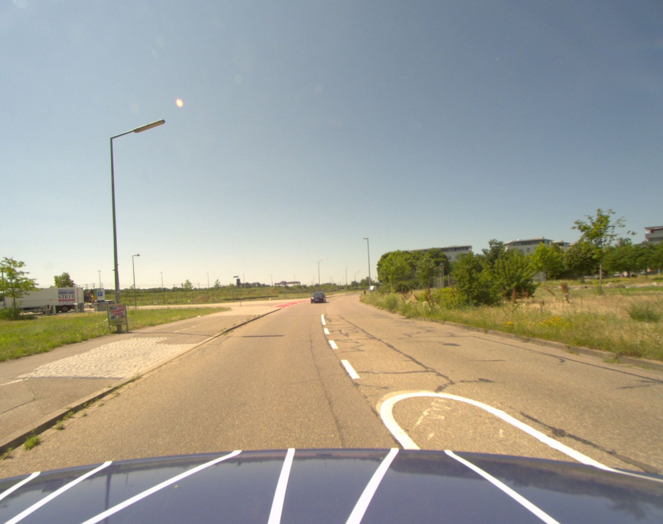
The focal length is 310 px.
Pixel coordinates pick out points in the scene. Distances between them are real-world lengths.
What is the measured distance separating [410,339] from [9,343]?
1410cm

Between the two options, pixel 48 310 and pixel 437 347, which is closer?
pixel 437 347

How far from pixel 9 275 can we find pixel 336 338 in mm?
32373

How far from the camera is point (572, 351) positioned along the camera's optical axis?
7626 millimetres

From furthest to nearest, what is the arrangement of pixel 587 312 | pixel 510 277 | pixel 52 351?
pixel 510 277, pixel 587 312, pixel 52 351

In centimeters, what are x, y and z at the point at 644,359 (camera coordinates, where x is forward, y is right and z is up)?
(647, 586, -189)

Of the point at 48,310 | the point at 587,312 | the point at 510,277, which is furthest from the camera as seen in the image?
the point at 48,310

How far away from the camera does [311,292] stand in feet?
246

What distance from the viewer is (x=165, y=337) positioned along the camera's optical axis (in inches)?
418

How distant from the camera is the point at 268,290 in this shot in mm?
56927

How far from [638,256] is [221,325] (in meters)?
81.5

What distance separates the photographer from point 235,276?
3714 cm

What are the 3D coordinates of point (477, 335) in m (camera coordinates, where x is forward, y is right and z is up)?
(11.18, 4.96, -2.61)

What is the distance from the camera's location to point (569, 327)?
9.63m

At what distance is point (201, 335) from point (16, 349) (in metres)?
5.46

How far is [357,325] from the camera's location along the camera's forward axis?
14337mm

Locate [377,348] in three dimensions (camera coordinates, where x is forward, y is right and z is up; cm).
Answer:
(875, 125, -249)

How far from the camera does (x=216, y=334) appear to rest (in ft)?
37.5

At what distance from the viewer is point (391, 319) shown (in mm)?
17746

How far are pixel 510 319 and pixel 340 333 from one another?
6.18m

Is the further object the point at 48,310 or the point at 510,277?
the point at 48,310

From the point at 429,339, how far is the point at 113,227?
1303cm

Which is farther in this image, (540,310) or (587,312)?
(540,310)
